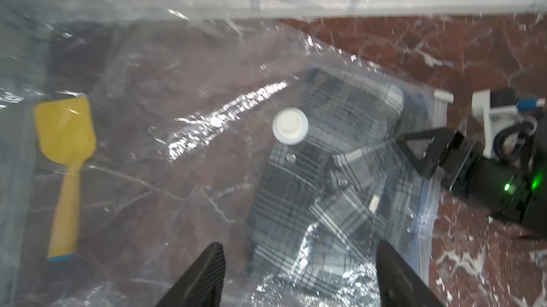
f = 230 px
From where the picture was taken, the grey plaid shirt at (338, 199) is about 370 mm away.
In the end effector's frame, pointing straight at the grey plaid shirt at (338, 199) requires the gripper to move down.
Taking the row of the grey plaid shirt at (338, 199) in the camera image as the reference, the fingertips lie below it.
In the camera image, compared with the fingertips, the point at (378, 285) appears lower.
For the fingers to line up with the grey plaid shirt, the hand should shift 58 mm to the right.
